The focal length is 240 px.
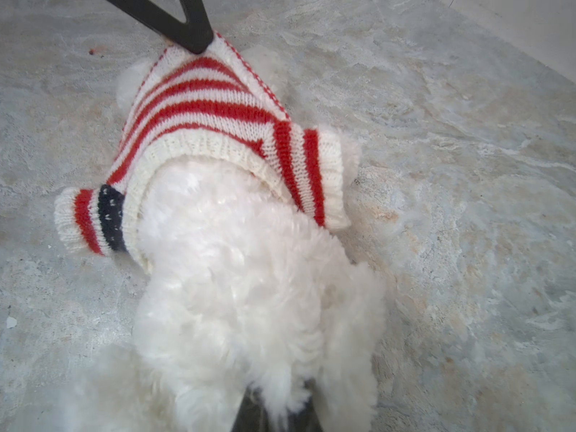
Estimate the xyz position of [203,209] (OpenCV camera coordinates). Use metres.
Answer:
(-0.037, -0.002, 0.102)

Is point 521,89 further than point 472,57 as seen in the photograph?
No

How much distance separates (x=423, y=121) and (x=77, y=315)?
0.386 m

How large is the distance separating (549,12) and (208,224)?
1.927 feet

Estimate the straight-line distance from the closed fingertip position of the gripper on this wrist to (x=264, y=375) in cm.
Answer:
2.2

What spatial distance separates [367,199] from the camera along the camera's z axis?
0.804ft

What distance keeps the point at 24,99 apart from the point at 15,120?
29mm

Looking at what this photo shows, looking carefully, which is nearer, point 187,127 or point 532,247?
point 187,127

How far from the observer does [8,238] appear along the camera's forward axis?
0.592 feet

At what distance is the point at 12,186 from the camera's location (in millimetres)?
202

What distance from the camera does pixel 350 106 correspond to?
0.306 m

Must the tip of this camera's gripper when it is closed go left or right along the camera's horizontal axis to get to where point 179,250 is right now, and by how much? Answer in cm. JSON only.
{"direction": "left", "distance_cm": 3.6}

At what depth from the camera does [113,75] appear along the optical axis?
0.280 m

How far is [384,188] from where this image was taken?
0.834 feet

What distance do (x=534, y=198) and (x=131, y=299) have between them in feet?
1.296

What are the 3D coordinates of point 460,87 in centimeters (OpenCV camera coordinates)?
(22.5, -15.6, 35.0)

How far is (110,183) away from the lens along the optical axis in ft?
0.493

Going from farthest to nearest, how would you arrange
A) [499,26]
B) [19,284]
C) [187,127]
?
1. [499,26]
2. [19,284]
3. [187,127]

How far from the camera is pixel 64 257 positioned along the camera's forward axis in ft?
0.589

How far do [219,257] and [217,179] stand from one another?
3.8 cm

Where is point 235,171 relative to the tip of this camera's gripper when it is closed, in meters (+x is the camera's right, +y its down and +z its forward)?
(-0.017, -0.076, 0.024)

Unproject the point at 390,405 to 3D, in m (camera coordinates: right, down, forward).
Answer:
(0.071, 0.124, 0.167)

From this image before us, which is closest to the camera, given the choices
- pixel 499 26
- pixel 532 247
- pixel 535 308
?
pixel 535 308

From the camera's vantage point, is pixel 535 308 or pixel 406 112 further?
pixel 406 112

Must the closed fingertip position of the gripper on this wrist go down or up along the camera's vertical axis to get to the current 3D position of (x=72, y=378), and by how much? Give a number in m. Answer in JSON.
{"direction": "down", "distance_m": 0.045}

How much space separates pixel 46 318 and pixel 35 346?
0.70 inches

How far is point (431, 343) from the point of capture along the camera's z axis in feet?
0.626
